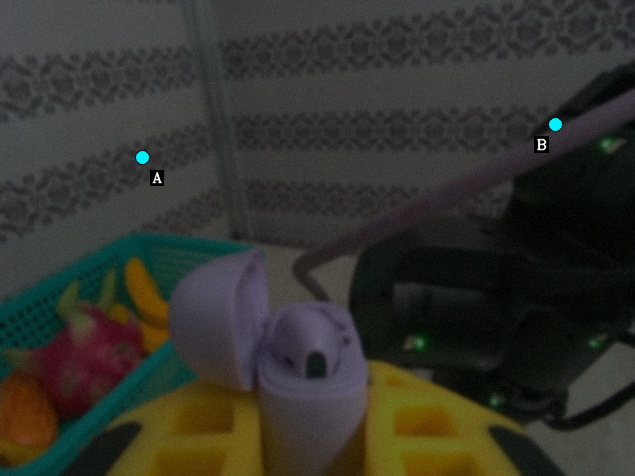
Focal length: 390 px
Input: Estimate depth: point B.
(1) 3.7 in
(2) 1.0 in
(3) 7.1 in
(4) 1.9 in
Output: (3)
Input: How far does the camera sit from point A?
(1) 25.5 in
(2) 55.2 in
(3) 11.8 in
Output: (1)
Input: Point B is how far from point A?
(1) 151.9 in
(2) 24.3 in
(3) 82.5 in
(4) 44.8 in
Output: (2)
